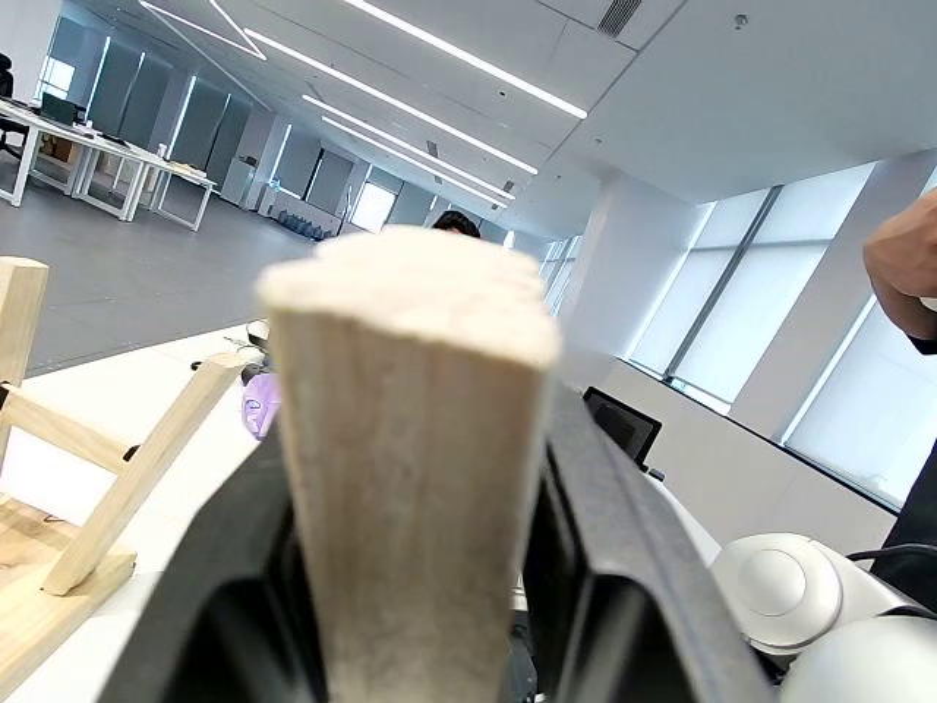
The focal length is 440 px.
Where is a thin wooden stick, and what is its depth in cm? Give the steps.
Pixel: (90, 548)
Edges: (127, 463), (156, 483)
Size in the image = √((156 - 127)² + (483 - 463)²) = 35 px
Real size ≈ 2.3 cm
Depth = focal length × real size / size in the image = 440 × 2.3 / 35 = 28.9 cm
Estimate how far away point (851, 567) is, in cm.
27.3
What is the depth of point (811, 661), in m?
0.228
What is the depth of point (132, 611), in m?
0.341
